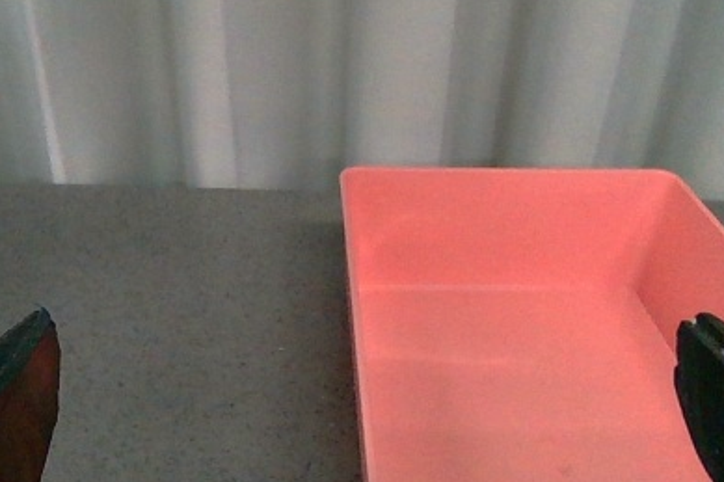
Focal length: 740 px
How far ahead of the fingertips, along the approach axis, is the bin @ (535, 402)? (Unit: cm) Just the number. 26.1
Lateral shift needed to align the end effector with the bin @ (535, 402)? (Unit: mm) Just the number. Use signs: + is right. 146
